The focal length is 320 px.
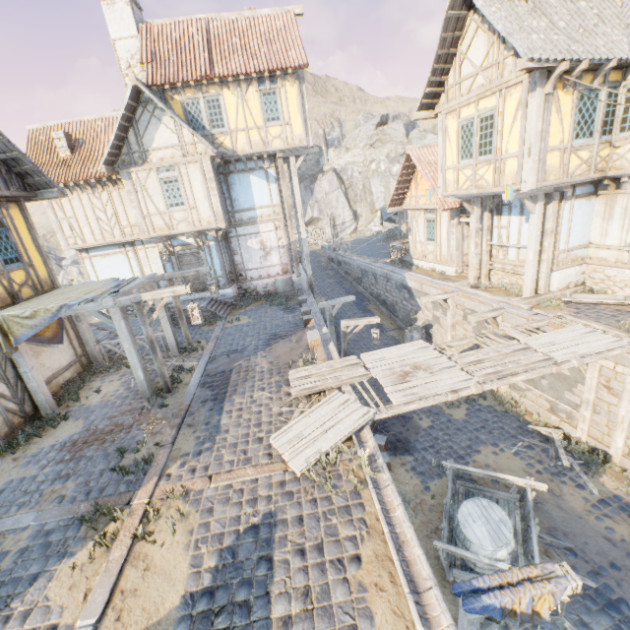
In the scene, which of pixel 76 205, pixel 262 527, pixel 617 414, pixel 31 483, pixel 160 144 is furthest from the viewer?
pixel 76 205

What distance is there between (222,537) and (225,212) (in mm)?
13689

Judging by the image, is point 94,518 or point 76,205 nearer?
point 94,518

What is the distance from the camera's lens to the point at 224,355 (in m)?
11.0

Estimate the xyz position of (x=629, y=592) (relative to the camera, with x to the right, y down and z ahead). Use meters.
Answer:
(6.10, 5.37, 6.11)

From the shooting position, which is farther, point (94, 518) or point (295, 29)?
point (295, 29)

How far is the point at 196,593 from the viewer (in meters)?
4.19

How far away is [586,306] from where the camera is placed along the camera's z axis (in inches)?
416

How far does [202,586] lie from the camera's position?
14.0 ft

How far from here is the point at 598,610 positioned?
19.4 ft

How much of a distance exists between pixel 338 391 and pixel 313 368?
141cm

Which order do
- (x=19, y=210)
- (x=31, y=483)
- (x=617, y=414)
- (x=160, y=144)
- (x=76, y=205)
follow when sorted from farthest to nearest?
(x=76, y=205)
(x=160, y=144)
(x=19, y=210)
(x=617, y=414)
(x=31, y=483)

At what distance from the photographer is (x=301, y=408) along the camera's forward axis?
750cm

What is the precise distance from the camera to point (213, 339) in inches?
489

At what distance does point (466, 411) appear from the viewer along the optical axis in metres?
11.4

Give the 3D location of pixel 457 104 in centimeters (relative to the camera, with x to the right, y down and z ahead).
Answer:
(498, -736, 1103)

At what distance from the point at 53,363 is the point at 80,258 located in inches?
375

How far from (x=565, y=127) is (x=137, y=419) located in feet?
47.0

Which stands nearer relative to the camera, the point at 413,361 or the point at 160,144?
the point at 413,361

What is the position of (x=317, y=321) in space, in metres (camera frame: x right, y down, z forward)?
(0.10, 0.26, 12.73)

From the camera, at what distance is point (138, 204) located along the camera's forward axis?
14.4 meters

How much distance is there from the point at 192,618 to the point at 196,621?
0.23ft

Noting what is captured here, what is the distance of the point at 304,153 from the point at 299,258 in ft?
23.4
